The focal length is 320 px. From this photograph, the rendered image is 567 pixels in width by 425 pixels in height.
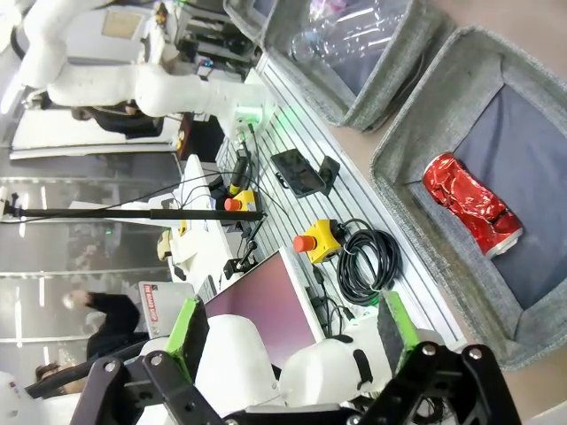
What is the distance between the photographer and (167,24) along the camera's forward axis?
1.892m

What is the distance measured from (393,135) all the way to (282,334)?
23.30 inches

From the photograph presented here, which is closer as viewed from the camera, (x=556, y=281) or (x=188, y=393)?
(x=188, y=393)

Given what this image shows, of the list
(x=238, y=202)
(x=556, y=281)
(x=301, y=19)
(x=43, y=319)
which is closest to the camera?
(x=556, y=281)

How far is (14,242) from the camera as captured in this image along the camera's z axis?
2.253 m

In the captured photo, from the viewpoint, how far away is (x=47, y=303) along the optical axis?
2.204 metres

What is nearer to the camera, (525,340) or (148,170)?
(525,340)

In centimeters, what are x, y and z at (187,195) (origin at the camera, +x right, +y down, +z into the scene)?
(-35.8, -8.8, 115.6)

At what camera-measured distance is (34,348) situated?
1941 mm

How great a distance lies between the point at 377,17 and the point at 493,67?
0.225 m

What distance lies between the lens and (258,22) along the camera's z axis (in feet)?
2.259

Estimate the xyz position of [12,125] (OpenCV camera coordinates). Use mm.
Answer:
(-3144, -1088, 2668)

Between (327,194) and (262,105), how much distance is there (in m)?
0.384

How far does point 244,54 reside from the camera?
215.9 centimetres

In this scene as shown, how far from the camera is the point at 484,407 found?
0.221 ft

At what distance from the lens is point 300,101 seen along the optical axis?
838 mm

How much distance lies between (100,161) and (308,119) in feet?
10.877

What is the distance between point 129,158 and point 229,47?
2101 millimetres

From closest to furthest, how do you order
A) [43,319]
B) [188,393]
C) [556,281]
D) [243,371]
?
[188,393]
[556,281]
[243,371]
[43,319]

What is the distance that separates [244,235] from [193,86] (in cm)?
47.2

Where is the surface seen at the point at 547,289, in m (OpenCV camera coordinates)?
(0.278, 0.074, 0.254)

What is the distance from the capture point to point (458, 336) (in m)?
0.488

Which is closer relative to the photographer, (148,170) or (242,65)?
(242,65)
